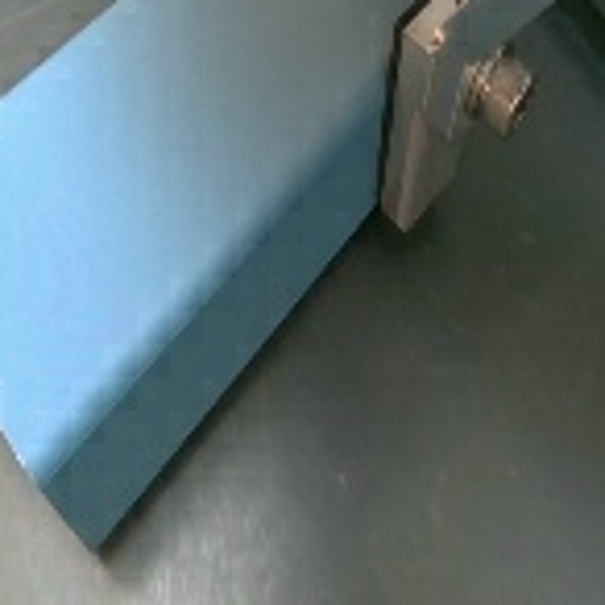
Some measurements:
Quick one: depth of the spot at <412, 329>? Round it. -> about 14cm
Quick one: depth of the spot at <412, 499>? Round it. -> about 12cm
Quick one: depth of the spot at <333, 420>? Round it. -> about 13cm
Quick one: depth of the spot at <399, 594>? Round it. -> about 12cm
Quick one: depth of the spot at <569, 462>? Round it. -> about 13cm
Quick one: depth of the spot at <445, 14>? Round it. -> about 11cm
